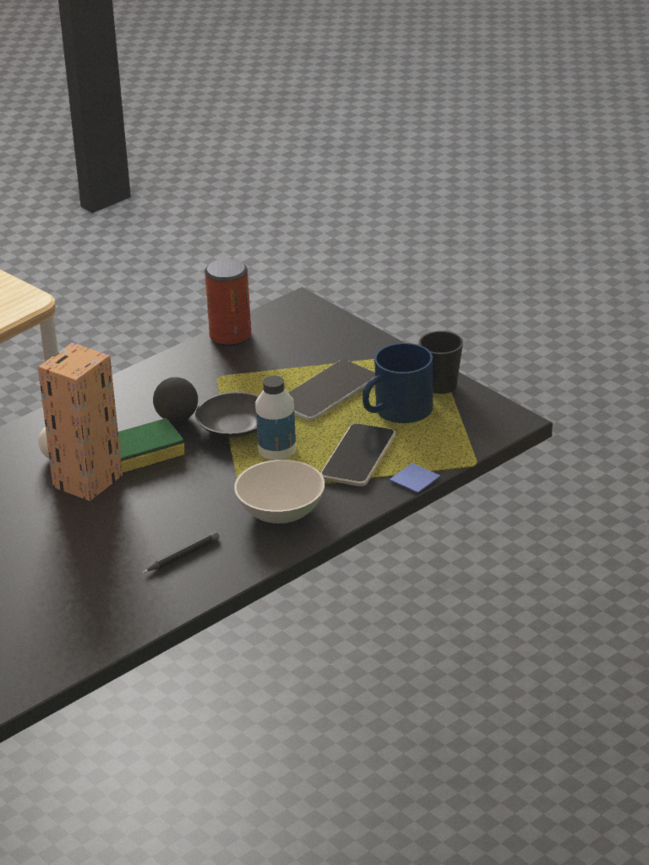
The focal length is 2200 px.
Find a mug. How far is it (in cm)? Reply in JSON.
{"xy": [401, 383], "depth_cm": 318.4}
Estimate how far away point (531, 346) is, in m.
4.778
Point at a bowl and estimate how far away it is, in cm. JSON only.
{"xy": [228, 414], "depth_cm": 325.1}
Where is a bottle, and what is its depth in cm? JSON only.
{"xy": [275, 420], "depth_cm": 311.6}
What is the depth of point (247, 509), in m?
3.005
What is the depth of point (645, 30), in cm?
616.7
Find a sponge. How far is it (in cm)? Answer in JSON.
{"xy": [149, 444], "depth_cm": 315.3}
